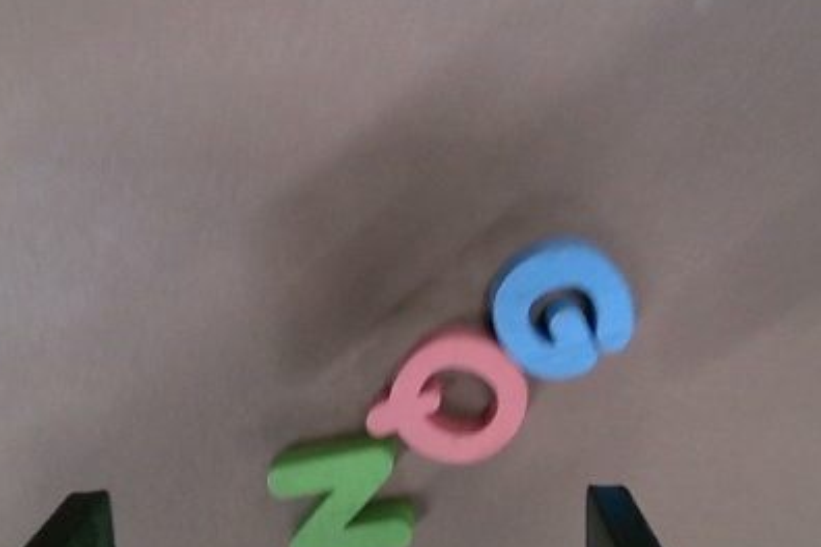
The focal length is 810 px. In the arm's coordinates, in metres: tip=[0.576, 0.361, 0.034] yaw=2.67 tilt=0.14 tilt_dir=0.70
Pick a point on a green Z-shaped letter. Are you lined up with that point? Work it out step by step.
Green Z-shaped letter: pixel (345, 529)
Where the gripper would land: (363, 424)
Error right in the image ≈ -0.006 m
Error up in the image ≈ -0.029 m
Image right, in the arm's axes = (cos(yaw), sin(yaw)) = (cos(2.67), sin(2.67)) = (-0.891, 0.454)
Image up, in the arm's axes = (-sin(yaw), cos(yaw)) = (-0.454, -0.891)
Move = error right · image right + error up · image up = -0.006 · (-0.891, 0.454) + (-0.029) · (-0.454, -0.891) = (0.019, 0.023) m
New position = tip + move = (0.576, 0.361) + (0.019, 0.023) = (0.595, 0.384) m
Length of the move = √(0.019² + 0.023²) = 0.030 m
Lined up (within 0.02 m)? 0.030 ≥ 0.02, so no
